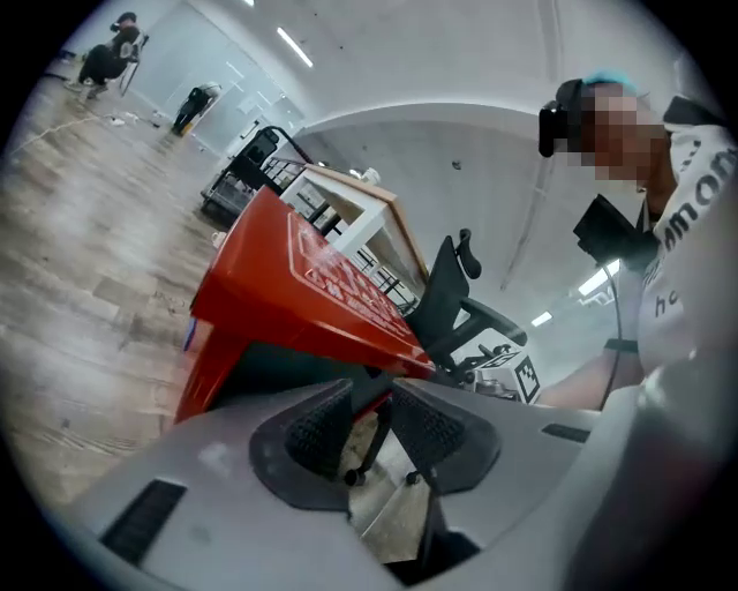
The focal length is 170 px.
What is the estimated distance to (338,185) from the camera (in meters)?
0.60

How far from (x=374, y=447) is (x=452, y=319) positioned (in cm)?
81.0

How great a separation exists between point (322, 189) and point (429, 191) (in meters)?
4.56

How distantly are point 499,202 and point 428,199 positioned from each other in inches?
87.36

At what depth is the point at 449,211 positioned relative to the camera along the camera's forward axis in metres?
4.35

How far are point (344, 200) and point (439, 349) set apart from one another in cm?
62.5

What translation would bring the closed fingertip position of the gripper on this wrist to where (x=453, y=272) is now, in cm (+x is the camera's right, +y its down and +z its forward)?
(44.0, -16.6, 79.5)

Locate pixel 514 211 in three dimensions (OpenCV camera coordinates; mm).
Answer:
(2795, -1602, 2670)

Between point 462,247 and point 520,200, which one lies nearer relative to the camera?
point 462,247

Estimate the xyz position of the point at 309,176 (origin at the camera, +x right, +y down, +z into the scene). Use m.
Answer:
(-0.328, -0.616, 0.784)

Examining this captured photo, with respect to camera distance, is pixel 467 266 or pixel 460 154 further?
pixel 460 154

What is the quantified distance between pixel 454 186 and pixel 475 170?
799mm

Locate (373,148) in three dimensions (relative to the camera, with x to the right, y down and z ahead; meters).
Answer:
(0.023, -4.213, 4.203)

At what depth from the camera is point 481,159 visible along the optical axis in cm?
237.1

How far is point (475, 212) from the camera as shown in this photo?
11.835 ft

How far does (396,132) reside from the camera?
3.17 m

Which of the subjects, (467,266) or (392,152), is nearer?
(467,266)

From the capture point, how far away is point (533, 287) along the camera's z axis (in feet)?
12.20

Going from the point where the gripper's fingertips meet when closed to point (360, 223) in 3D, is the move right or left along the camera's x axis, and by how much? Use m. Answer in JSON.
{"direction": "left", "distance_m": 0.042}

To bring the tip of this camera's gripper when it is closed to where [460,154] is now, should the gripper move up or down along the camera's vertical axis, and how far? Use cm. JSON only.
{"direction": "up", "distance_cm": 273.5}

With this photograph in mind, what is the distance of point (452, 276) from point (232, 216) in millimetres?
1580

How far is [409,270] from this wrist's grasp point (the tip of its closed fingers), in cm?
69.9

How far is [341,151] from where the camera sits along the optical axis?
17.805 ft

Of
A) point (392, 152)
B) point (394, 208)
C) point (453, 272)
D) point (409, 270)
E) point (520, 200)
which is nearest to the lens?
point (394, 208)

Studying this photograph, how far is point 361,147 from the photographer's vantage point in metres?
4.48

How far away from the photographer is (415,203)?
5270mm

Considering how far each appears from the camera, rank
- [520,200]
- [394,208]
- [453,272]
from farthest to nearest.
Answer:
[520,200], [453,272], [394,208]
